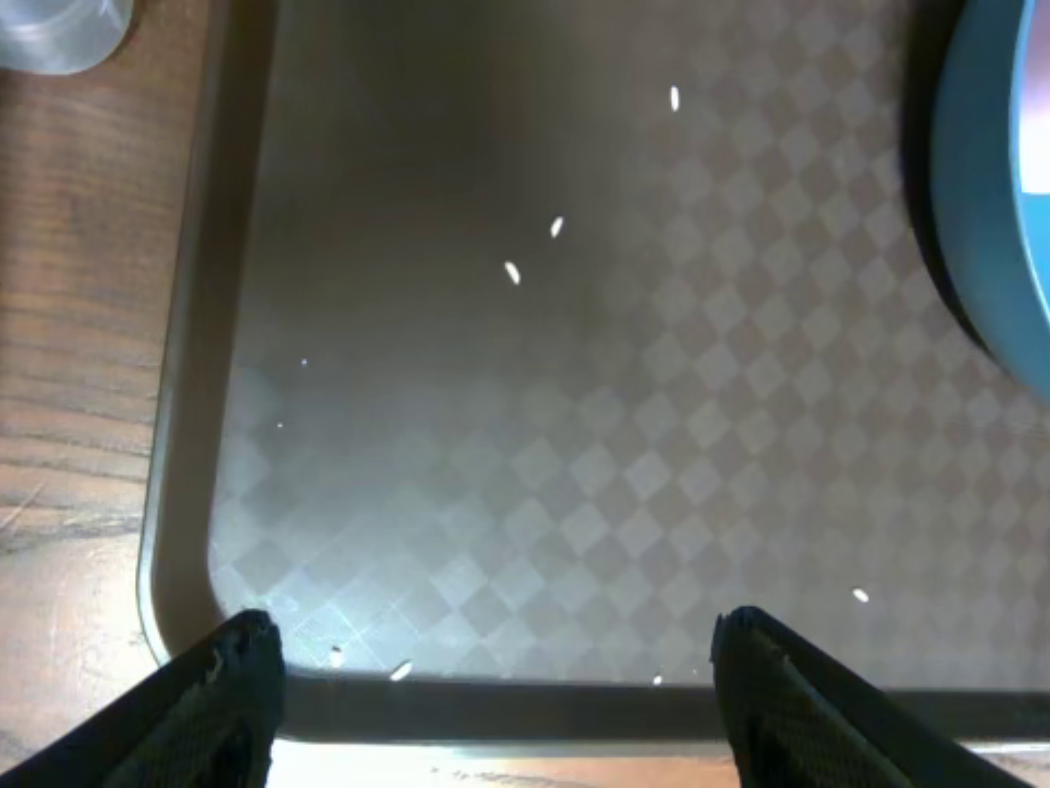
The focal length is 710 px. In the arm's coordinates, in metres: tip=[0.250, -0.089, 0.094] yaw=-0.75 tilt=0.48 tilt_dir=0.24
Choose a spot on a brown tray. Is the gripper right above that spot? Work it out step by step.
Brown tray: pixel (504, 462)
Spot straight below the gripper: (386, 498)
Offset right in the picture ≈ 0.033 m
Offset up in the picture ≈ 0.009 m
Picture right, in the arm's axes = (cos(yaw), sin(yaw)) = (cos(-0.75), sin(-0.75)) = (0.732, -0.682)
Picture up, in the arm's axes = (-sin(yaw), cos(yaw)) = (0.682, 0.732)
Move = offset right × picture right + offset up × picture up = 0.033 × (0.732, -0.682) + 0.009 × (0.682, 0.732) = (0.030, -0.016) m
Goal = tip + move = (0.250, -0.089) + (0.030, -0.016) = (0.280, -0.105) m
Length of the move = √(0.030² + (-0.016)²) = 0.034 m
Lined up (within 0.02 m)? 0.034 ≥ 0.02, so no
